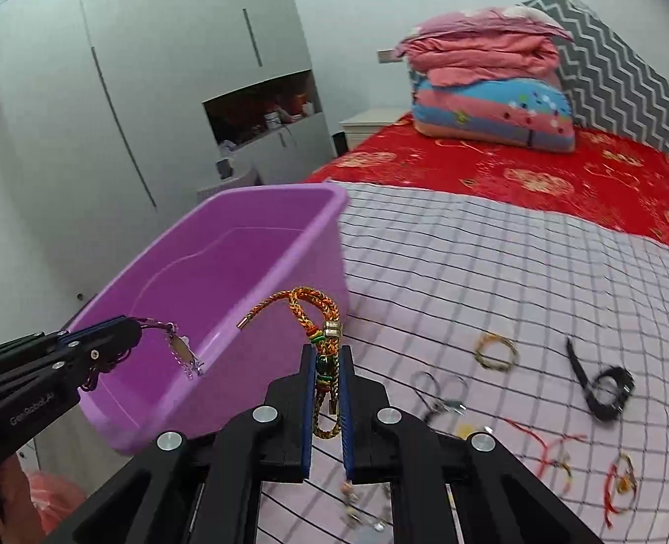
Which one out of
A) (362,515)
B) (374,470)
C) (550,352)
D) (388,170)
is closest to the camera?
(374,470)

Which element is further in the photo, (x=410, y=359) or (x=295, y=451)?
(x=410, y=359)

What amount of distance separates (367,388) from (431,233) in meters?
0.52

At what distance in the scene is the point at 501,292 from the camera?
16.55 inches

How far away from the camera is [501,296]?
0.41 m

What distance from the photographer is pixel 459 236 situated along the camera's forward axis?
548 mm

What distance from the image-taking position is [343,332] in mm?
425

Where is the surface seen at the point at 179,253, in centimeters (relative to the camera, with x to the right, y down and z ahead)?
(-23.0, -3.0, 40.8)

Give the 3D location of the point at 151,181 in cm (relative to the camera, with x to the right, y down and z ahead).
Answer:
(-95.5, -48.9, 133.6)

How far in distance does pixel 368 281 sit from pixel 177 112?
59.78 inches

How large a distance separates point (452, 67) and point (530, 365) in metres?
1.02

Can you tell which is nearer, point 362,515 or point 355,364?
point 362,515

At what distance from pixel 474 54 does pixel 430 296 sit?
36.66 inches

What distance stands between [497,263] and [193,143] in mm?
1624

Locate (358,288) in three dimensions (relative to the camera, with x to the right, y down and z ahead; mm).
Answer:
(38, 26, 481)

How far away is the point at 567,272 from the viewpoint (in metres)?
0.42

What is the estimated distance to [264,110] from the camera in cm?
209.7

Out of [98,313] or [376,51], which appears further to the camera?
[376,51]

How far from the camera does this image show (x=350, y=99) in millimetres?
2063

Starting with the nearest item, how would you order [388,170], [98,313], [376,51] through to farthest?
[98,313], [388,170], [376,51]

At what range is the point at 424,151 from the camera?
984 millimetres

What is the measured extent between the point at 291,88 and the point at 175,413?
260.1 cm

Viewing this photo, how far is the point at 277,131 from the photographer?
1946mm
